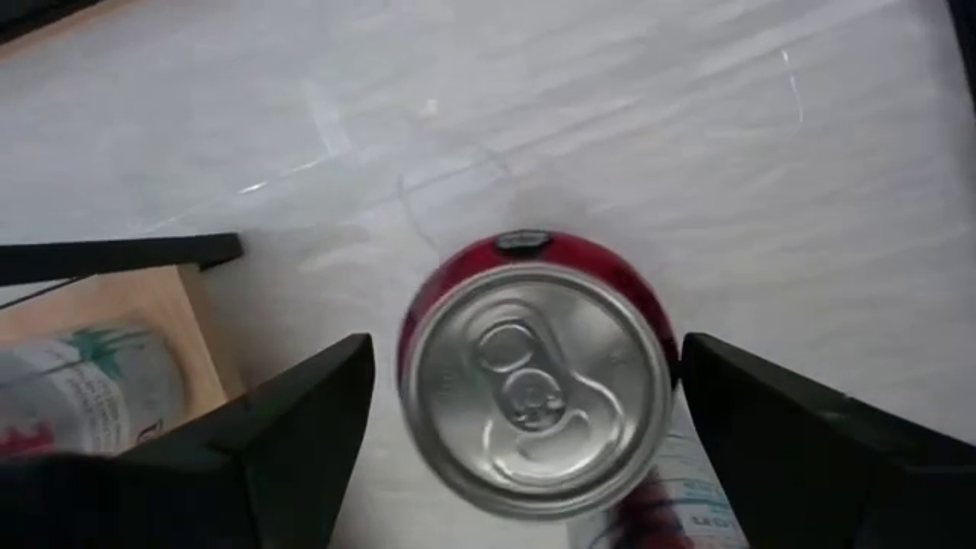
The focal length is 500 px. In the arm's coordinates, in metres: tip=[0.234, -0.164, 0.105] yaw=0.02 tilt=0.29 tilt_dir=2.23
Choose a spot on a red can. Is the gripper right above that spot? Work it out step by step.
Red can: at (532, 374)
Where the gripper would land: (535, 359)
Error right in the image ~ 0.001 m
Error up in the image ~ 0.006 m, ignoring height (the point only appears below the landing spot because of the viewpoint)
Image right, in the arm's axes = (cos(yaw), sin(yaw)) = (cos(0.02), sin(0.02)) = (1.000, 0.020)
Image up, in the arm's axes = (-sin(yaw), cos(yaw)) = (-0.020, 1.000)
Move = error right * image right + error up * image up = 0.001 * (1.000, 0.020) + 0.006 * (-0.020, 1.000) = (0.001, 0.006) m
New position = tip + move = (0.234, -0.164) + (0.001, 0.006) = (0.235, -0.158) m
Length of the move = sqrt(0.001**2 + 0.006**2) = 0.006 m
Lined up (within 0.02 m)? 0.006 < 0.02, so yes
